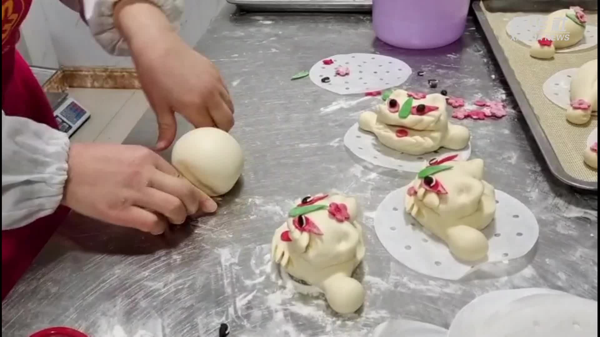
- Planning a pinch grasp on the white dough ball seen at column 209, row 159: how wide is it?
[a] 2.1 centimetres
[b] 4.0 centimetres
[c] 7.5 centimetres
- c
- From the image, estimate how long the white paper liner seen at column 437, row 252 really is.
[a] 15.6 centimetres
[b] 5.6 centimetres
[c] 9.3 centimetres
[d] 26.0 centimetres
- a
- Estimate the camera's range to the white paper liner seen at column 437, row 252.
[a] 21.1 centimetres
[b] 52.9 centimetres
[c] 83.8 centimetres
[d] 33.4 centimetres
- c
- Which one is less deep in the scene, the white dough ball seen at column 209, row 159 or the digital kitchen scale seen at column 70, row 115?
[a] the digital kitchen scale
[b] the white dough ball
- b
